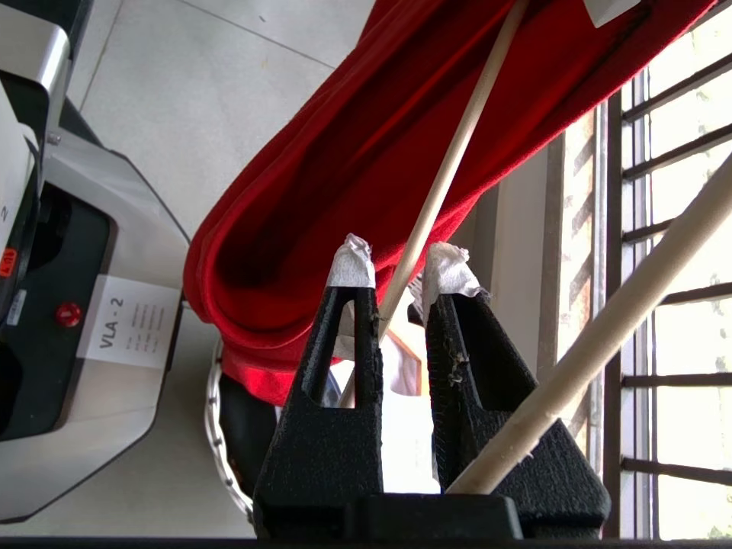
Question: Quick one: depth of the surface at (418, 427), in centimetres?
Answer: 62.0

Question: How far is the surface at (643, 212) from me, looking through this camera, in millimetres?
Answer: 929

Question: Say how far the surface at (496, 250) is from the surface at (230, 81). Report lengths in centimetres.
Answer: 67.7

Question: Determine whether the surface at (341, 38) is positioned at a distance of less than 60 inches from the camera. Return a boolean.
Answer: true

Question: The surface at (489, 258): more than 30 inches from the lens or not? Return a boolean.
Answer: true

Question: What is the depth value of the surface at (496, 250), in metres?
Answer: 1.111

